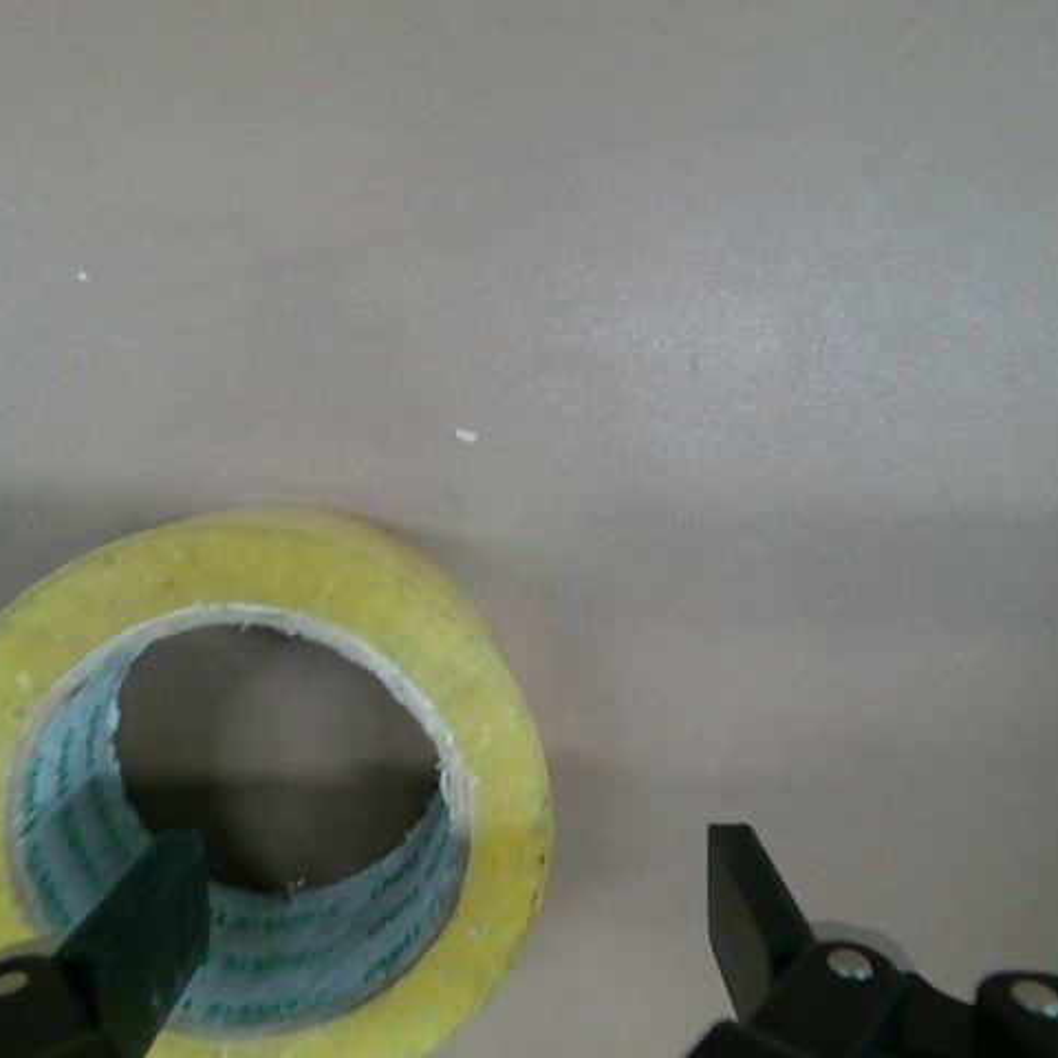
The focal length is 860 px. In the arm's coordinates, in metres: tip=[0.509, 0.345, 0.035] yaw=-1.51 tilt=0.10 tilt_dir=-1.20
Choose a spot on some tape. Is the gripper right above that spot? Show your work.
Tape: pixel (373, 964)
Where the gripper would land: (458, 842)
Offset right in the image ≈ -0.016 m
Offset up in the image ≈ -0.023 m
Image right, in the arm's axes = (cos(yaw), sin(yaw)) = (cos(-1.51), sin(-1.51)) = (0.061, -0.998)
Image up, in the arm's axes = (-sin(yaw), cos(yaw)) = (0.998, 0.061)
Move = offset right × image right + offset up × image up = -0.016 × (0.061, -0.998) + (-0.023) × (0.998, 0.061) = (-0.024, 0.015) m
Target = tip + move = (0.509, 0.345) + (-0.024, 0.015) = (0.485, 0.360) m
Length of the move = √((-0.024)² + 0.015²) = 0.028 m
Lined up (within 0.02 m)? 0.028 ≥ 0.02, so no
